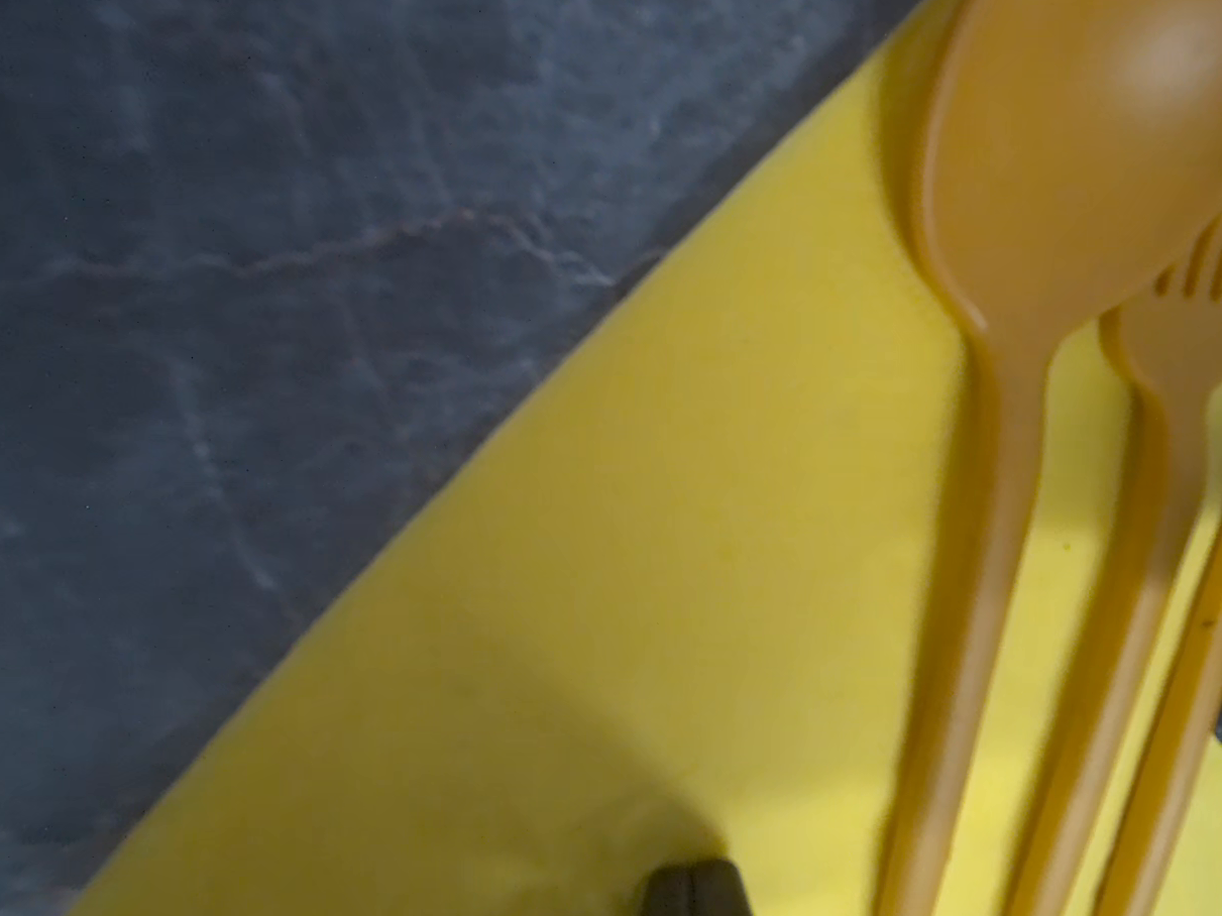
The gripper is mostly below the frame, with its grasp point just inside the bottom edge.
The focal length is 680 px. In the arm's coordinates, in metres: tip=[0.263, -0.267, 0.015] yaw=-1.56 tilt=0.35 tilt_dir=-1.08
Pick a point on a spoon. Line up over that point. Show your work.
Spoon: at (1104, 134)
Where the gripper would land: (669, 904)
Gap right in the image ≈ 0.046 m
Gap up in the image ≈ 0.092 m
Image right, in the arm's axes = (cos(yaw), sin(yaw)) = (cos(-1.56), sin(-1.56)) = (0.011, -1.000)
Image up, in the arm's axes = (-sin(yaw), cos(yaw)) = (1.000, 0.011)
Move = gap right × image right + gap up × image up = 0.046 × (0.011, -1.000) + 0.092 × (1.000, 0.011) = (0.093, -0.045) m
Target = tip + move = (0.263, -0.267) + (0.093, -0.045) = (0.356, -0.312) m
Length of the move = √(0.093² + (-0.045)²) = 0.103 m
Lined up before the move (within 0.02 m)? 0.103 ≥ 0.02, so no
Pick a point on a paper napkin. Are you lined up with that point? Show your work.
Paper napkin: at (589, 606)
Where the gripper would land: (669, 904)
Gap right in the image ≈ -0.010 m
Gap up in the image ≈ 0.045 m
Image right, in the arm's axes = (cos(yaw), sin(yaw)) = (cos(-1.56), sin(-1.56)) = (0.011, -1.000)
Image up, in the arm's axes = (-sin(yaw), cos(yaw)) = (1.000, 0.011)
Move = gap right × image right + gap up × image up = -0.010 × (0.011, -1.000) + 0.045 × (1.000, 0.011) = (0.045, 0.010) m
Target = tip + move = (0.263, -0.267) + (0.045, 0.010) = (0.308, -0.257) m
Length of the move = √(0.045² + 0.010²) = 0.046 m
Lined up (within 0.02 m)? 0.046 ≥ 0.02, so no
